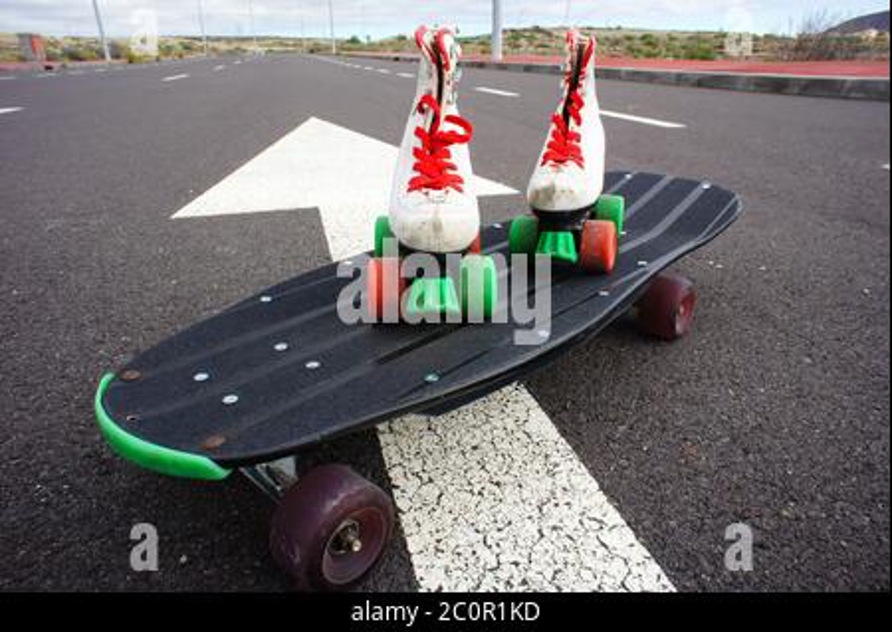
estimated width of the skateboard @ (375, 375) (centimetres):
20
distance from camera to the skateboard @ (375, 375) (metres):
0.54
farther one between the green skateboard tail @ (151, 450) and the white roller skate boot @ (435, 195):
white roller skate boot
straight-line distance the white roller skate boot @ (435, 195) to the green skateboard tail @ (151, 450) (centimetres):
27
